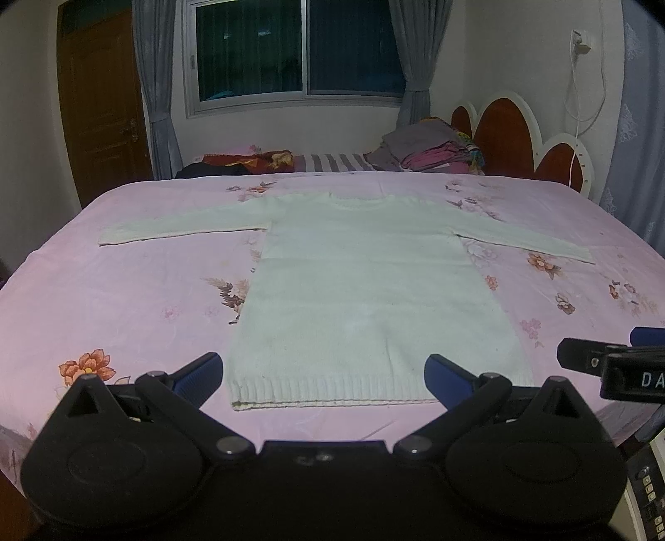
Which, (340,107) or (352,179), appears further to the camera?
(340,107)

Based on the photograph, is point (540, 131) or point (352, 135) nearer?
point (540, 131)

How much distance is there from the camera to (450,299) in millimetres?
427

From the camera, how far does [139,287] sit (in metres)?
0.439

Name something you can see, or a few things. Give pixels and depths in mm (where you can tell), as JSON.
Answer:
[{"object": "white knit sweater", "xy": [366, 291], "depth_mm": 442}, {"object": "striped pillow", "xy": [337, 162], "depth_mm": 1989}, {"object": "wooden door", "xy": [100, 104], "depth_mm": 1635}, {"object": "curtained window", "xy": [299, 50]}, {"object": "pink floral bedsheet", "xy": [125, 300], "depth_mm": 414}]

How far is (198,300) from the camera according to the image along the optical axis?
0.423 meters

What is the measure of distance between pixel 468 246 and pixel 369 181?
379mm

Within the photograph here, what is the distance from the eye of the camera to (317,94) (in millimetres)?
1988

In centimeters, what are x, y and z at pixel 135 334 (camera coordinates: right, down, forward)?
(-26.0, 7.0, 36.0)

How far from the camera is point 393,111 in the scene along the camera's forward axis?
2.060 metres

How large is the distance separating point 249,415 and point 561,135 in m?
1.629

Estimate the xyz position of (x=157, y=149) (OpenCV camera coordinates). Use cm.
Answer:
(-122.4, -97.2, 185.6)

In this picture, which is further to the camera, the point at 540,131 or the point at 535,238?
the point at 540,131

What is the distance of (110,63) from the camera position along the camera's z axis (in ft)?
4.752

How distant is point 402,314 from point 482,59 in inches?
86.57

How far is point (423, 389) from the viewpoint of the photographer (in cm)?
30.7

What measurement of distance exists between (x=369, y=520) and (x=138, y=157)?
2.630 meters

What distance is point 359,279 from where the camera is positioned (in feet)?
1.523
